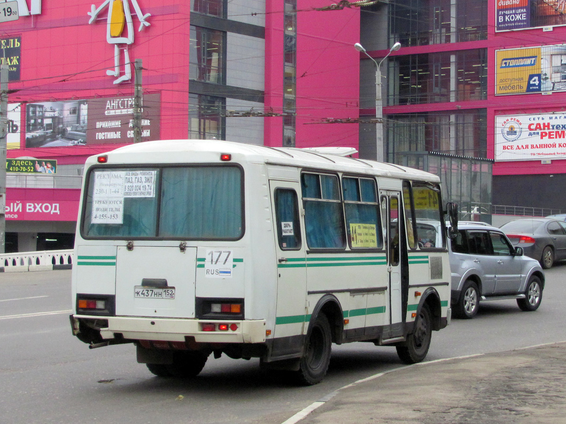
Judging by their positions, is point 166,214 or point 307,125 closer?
point 166,214

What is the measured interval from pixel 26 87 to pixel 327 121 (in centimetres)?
3237

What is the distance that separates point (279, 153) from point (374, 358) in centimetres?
413

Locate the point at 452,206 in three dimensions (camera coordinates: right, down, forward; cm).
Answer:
(236, -8, 1130)

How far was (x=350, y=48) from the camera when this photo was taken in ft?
206

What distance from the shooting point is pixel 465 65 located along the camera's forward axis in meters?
64.4

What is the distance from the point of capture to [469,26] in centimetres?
6450

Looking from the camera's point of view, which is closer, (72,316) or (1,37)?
(72,316)

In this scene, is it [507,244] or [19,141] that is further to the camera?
[19,141]

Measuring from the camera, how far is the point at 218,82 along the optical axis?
53263 millimetres

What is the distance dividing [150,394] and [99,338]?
78cm

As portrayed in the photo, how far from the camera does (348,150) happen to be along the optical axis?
1077 centimetres

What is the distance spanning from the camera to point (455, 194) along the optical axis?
131 feet

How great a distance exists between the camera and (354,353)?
1178 cm

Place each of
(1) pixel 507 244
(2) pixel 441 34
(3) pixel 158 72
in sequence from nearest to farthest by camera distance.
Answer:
(1) pixel 507 244, (3) pixel 158 72, (2) pixel 441 34

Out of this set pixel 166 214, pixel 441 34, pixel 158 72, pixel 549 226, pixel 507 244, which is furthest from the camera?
pixel 441 34

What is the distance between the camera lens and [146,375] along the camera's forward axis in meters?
9.53

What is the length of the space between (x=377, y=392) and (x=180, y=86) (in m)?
45.2

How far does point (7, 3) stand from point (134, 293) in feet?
59.3

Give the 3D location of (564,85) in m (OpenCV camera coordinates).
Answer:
(20.96, -9.41, 60.22)

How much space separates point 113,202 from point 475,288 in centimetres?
956

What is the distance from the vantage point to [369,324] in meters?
9.68

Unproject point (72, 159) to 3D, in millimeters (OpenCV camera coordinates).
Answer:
(-14512, -3601, 55626)
